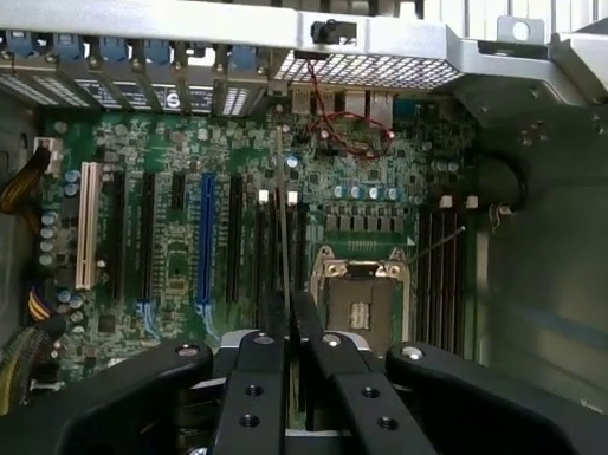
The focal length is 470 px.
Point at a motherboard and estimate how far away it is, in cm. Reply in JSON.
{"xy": [168, 218], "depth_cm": 33.6}
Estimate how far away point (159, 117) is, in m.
0.338
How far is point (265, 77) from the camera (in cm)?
23.5
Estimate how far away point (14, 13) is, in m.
0.181
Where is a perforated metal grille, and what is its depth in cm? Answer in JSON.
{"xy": [388, 71], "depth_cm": 27.7}
